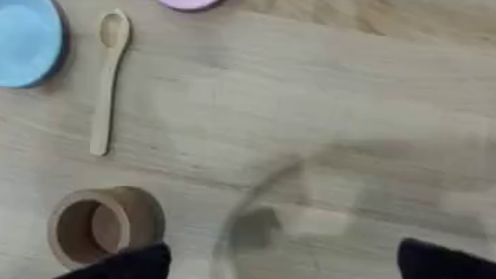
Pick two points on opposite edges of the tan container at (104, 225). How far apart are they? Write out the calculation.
Real size ≈ 8.3 cm
Edge pixels: (49, 238), (158, 203)
Size in pixels = sqrt((158 - 49)^2 + (238 - 203)^2) = 114 px
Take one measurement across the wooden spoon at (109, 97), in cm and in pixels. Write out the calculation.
Real size ≈ 11.1 cm
Edge pixels: (105, 155), (117, 8)
Size in pixels = sqrt((117 - 105)^2 + (155 - 8)^2) = 147 px
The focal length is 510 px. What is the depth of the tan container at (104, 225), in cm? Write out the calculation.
Depth = focal length * real size / size in pixels = 510 * 8.3 / 114 = 37.1 cm
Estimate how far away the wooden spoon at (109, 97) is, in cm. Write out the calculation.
Depth = focal length * real size / size in pixels = 510 * 11.1 / 147 = 38.5 cm
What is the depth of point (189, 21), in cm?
38.4
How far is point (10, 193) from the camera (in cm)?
40.1
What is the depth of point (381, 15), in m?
0.378
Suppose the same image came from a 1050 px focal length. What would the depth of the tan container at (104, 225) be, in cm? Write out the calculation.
Depth = focal length * real size / size in pixels = 1050 * 8.3 / 114 = 76.4 cm
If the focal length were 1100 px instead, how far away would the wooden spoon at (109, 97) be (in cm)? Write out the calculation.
Depth = focal length * real size / size in pixels = 1100 * 11.1 / 147 = 83.1 cm
